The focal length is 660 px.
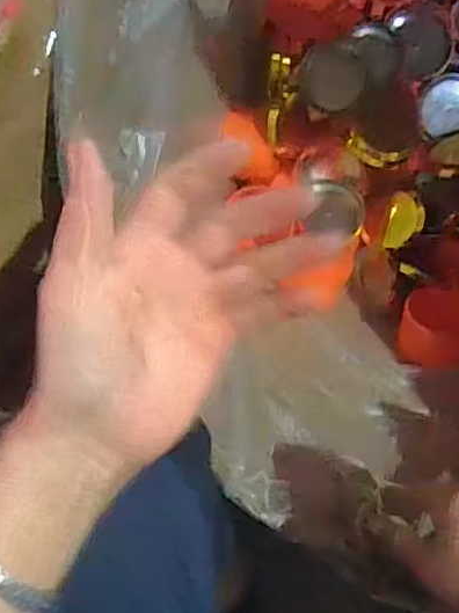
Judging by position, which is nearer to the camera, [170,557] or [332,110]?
[170,557]

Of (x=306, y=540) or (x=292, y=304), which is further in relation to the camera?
(x=306, y=540)

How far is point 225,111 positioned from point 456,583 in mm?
577

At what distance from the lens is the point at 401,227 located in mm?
851

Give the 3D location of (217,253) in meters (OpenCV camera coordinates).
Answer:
(-0.006, -0.025, 0.318)

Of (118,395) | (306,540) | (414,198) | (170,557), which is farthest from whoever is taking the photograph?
(414,198)

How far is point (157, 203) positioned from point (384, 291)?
0.58m

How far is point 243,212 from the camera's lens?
0.32m

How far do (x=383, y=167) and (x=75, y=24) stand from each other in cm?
47.7

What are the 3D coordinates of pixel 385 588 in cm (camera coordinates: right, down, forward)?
(13.0, 23.5, 53.0)

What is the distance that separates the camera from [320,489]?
588 mm

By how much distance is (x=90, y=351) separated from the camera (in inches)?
10.42

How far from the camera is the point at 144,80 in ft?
1.52

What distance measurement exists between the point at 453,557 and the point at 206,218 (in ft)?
0.87

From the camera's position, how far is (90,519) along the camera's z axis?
0.28 m

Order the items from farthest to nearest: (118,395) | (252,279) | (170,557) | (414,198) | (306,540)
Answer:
(414,198)
(306,540)
(170,557)
(252,279)
(118,395)

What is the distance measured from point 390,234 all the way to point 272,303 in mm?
583

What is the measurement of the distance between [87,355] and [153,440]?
5.4 cm

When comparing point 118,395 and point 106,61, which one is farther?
point 106,61

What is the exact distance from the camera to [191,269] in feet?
1.02

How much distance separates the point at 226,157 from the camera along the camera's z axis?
315 millimetres

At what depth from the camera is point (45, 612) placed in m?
0.28

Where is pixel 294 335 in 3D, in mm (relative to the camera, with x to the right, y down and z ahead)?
(79, 35, 782)
